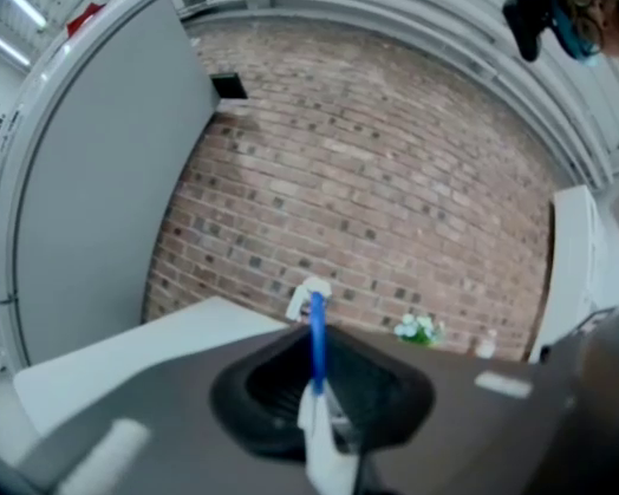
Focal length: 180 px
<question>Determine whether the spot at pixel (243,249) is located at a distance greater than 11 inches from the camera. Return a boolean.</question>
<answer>True</answer>
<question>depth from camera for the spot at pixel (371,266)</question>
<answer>24.1 inches.</answer>
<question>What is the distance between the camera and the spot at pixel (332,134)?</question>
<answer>24.5 inches.</answer>
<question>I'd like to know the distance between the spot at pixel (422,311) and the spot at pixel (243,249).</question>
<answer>28.1 inches.</answer>
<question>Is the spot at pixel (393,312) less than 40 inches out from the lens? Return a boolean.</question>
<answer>True</answer>
